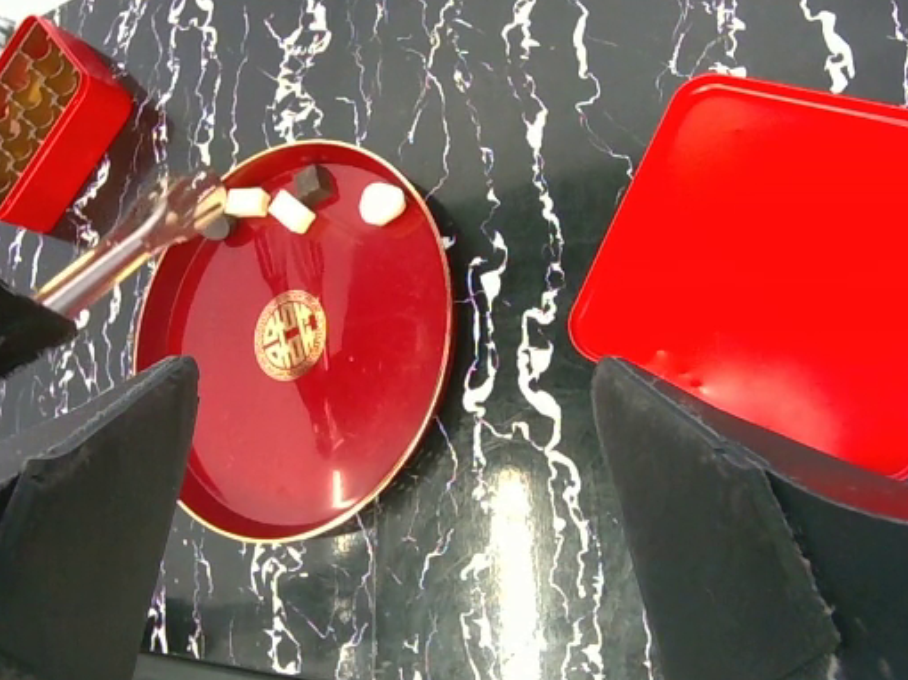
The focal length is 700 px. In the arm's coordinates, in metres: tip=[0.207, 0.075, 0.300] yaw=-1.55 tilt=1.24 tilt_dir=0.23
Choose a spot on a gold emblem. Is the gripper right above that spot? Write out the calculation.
Gold emblem: pixel (292, 321)
Going straight down, the gripper lands at: (668, 455)
Offset right in the picture ≈ -0.265 m
Offset up in the picture ≈ 0.112 m
Picture right, in the arm's axes = (cos(yaw), sin(yaw)) = (cos(-1.55), sin(-1.55)) = (0.021, -1.000)
Picture up, in the arm's axes = (-sin(yaw), cos(yaw)) = (1.000, 0.021)
Move = offset right * picture right + offset up * picture up = -0.265 * (0.021, -1.000) + 0.112 * (1.000, 0.021) = (0.106, 0.267) m
Goal = tip + move = (0.207, 0.075) + (0.106, 0.267) = (0.313, 0.342) m
Length of the move = sqrt(0.106^2 + 0.267^2) = 0.287 m
Lined up (within 0.02 m)? 0.287 >= 0.02, so no
